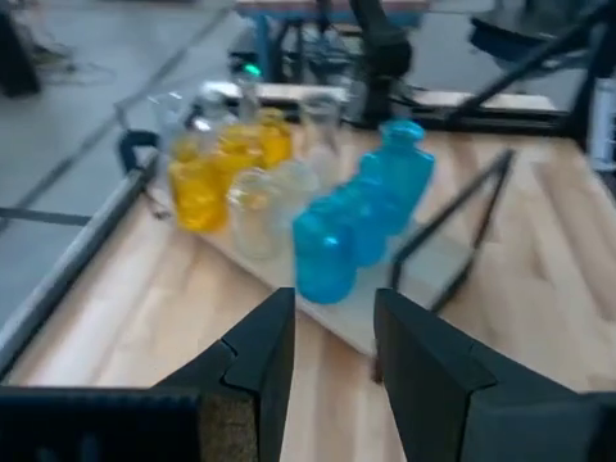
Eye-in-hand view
the vases @ (273, 193) / the point at (475, 262) distance ... 26.4 centimeters
the point at (258, 149) / the point at (597, 32) distance ... 58.5 centimeters
the point at (72, 177) / the point at (257, 35) distance ... 126.4 centimeters
the point at (322, 289) / the point at (325, 149) distance ... 18.6 centimeters
the vases @ (273, 193) depth (from camera) ... 45.5 centimeters
the point at (72, 177) depth value ... 226.2 centimeters
the point at (322, 289) range from camera ... 43.3 centimeters
depth to the point at (597, 32) ... 66.6 centimeters
